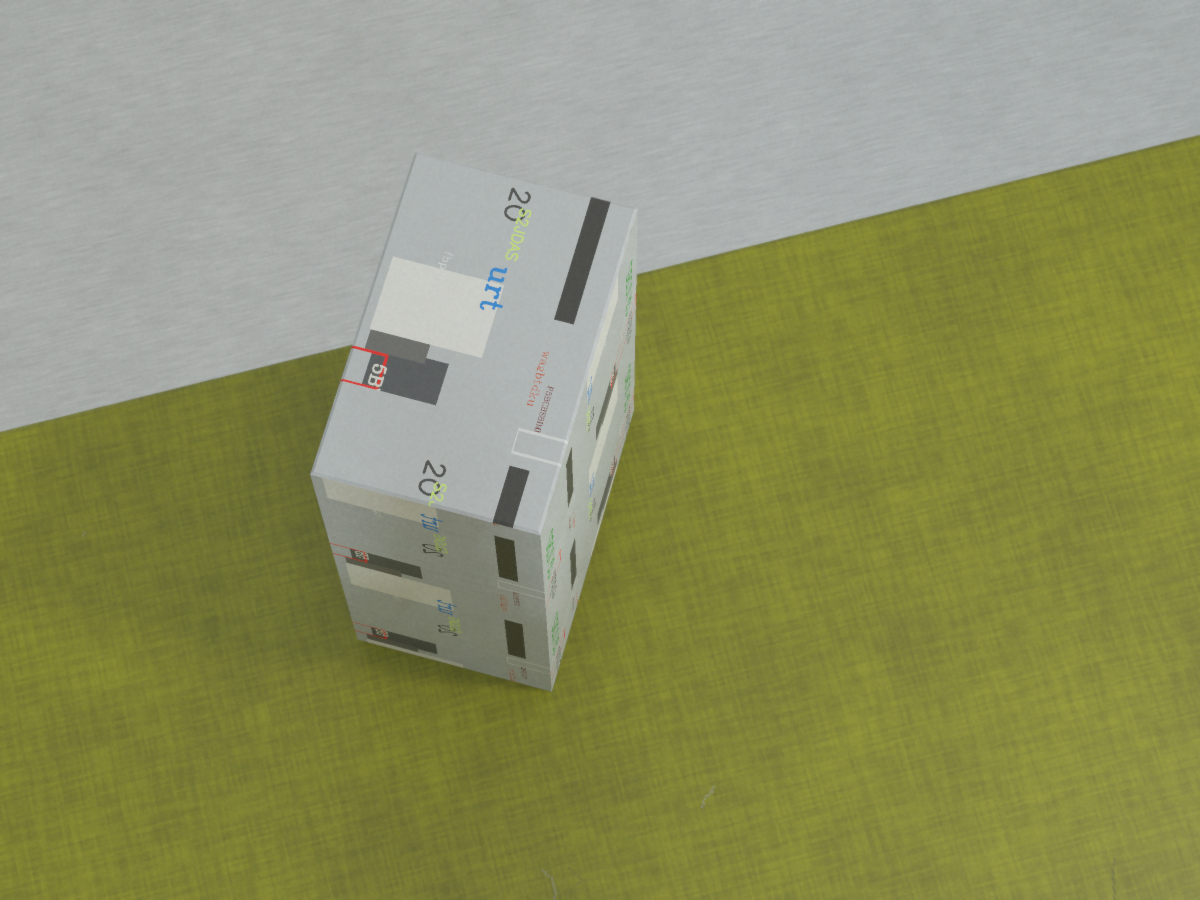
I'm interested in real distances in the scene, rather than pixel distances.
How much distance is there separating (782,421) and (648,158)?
107.5cm

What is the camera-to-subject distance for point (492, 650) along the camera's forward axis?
2.945 ft

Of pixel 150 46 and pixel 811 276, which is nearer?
pixel 811 276

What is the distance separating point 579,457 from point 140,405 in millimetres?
188

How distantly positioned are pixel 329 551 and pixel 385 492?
0.530 ft

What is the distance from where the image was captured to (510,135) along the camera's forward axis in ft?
6.620

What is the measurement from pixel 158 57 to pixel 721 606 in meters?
1.190

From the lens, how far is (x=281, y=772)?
0.917 metres

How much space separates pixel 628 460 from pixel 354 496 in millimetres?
173

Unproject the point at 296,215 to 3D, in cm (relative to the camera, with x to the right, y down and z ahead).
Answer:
(-19.5, -15.0, 200.0)

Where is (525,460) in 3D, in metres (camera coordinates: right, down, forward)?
(-0.019, 0.003, 0.784)

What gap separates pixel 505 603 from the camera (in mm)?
846

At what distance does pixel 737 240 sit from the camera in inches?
78.47

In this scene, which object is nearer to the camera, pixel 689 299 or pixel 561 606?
pixel 561 606

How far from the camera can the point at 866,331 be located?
3.155 ft

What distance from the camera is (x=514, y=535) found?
0.784 metres

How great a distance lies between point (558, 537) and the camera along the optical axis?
824 millimetres

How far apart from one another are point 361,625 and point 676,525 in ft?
0.333

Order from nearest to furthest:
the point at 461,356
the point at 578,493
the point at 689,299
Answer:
the point at 461,356
the point at 578,493
the point at 689,299

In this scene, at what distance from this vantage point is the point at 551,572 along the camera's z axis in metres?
0.830

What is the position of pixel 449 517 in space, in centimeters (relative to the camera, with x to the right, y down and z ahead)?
(-3.8, 1.7, 78.5)

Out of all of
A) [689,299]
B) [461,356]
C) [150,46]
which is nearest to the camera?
[461,356]
